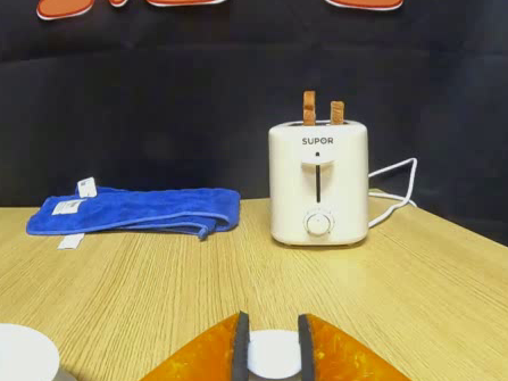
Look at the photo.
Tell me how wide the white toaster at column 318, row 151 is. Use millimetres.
That'd be about 122 mm.
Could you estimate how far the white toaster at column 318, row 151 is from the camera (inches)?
Approximately 16.6 in.
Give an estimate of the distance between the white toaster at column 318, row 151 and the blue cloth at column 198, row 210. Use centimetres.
Best guess: 23.5 cm.
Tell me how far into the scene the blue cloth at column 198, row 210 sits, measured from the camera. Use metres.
Maybe 0.552 m.
